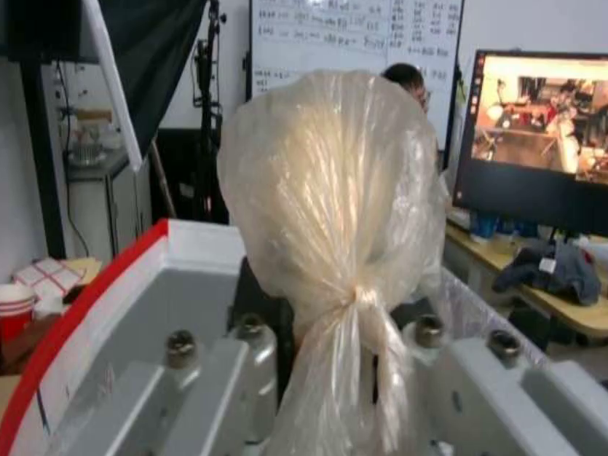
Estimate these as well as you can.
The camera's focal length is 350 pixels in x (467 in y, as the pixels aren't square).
Input: How far away from the viewer does the lit monitor at (558,113) sit?
Output: Roughly 1064 millimetres.
Input: How far away from the viewer does the surface at (224,66) sit?
Output: Roughly 2331 millimetres.
Input: How far away from the viewer does the whiteboard at (357,25) sit?
Output: Roughly 2378 millimetres.
Input: How far away from the viewer does the surface at (44,215) sit?
Output: Roughly 1103 millimetres.
Input: How far away from the viewer does the surface at (587,207) sit?
Output: Roughly 1060 millimetres.
Input: How far away from the viewer does the surface at (41,234) sit?
Output: Roughly 1141 millimetres.
Input: How far away does the surface at (43,138) sit from the point where this was shot?
Output: Roughly 1068 millimetres.
